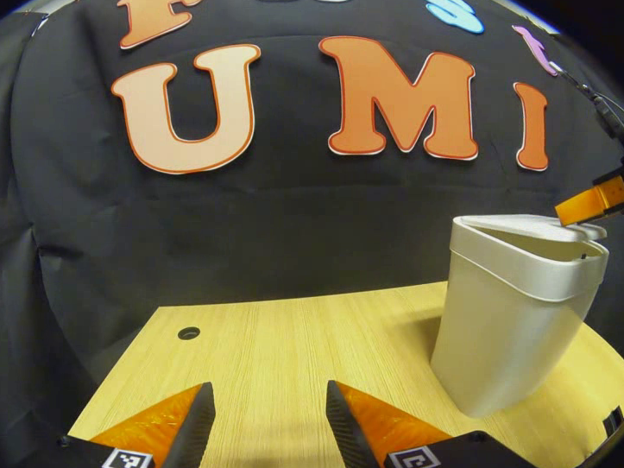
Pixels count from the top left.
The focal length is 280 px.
What depth would a depth sensor at the camera report for the spot at pixel 414,356? Give it in metres. Round it. Number only.
0.43
What distance is the wooden desktop at pixel 279,341 from the camera at? Give it in metres. Round it. Number only.
0.49
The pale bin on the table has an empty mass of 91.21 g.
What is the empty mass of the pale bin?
The pale bin has an empty mass of 91.21 g.
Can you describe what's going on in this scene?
A pale bin with a lid stands on a light wooden table in front of a black cloth backdrop decorated with colourful cut-out letters. The gripper's orange and black fingers reach in from the bottom of the view, and another orange-tipped device is at the bin's lid on the right.
What's the depth of the black cloth wall at pixel 63,211 in this frame? Give it in metres. Round it. Number only.
0.40
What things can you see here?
Lidded bin, wooden table, black cloth, cut-out letters, orange-and-black gripper fingers
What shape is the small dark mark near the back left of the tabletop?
Round, like an oval ring
Judging from the image, how far is the black cloth wall at pixel 63,211 from the wooden desktop at pixel 279,341? Give it in metres. Round it. Number only.
0.55
